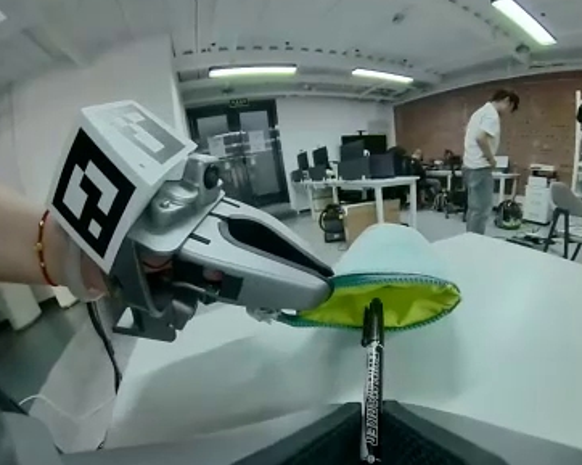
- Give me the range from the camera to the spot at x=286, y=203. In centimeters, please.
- 585.0 cm.
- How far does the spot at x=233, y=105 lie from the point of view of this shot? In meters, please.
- 4.740 m.
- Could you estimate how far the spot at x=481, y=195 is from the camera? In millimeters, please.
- 1675 mm.
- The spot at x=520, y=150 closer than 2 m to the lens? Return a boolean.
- False
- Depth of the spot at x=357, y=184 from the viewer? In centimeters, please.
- 271.9 cm.
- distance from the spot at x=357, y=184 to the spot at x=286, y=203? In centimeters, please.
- 324.0 cm.
